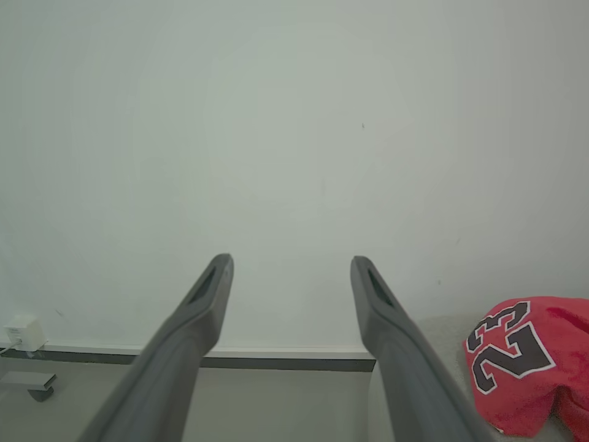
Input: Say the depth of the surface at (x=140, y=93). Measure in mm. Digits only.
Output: 605
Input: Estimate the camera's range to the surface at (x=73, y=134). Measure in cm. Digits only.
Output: 65.7
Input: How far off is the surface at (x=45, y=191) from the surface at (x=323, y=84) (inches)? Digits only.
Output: 27.2
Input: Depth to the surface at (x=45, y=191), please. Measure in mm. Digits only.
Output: 717
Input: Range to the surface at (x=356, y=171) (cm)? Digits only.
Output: 59.1
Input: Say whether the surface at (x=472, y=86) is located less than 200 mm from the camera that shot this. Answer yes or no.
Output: no
